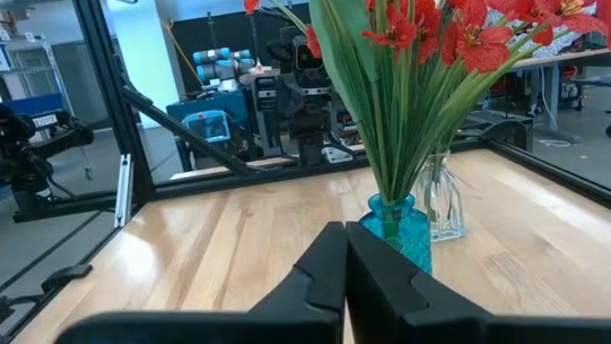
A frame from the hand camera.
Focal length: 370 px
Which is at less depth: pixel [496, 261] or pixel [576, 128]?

Pixel [496, 261]

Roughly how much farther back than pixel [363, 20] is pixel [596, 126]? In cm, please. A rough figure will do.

325cm

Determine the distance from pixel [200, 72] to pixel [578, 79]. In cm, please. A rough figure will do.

366cm

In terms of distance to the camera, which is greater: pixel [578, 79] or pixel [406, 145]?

Pixel [578, 79]

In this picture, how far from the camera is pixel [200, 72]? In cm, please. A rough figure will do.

274cm

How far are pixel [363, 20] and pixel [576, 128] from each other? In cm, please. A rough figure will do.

425cm

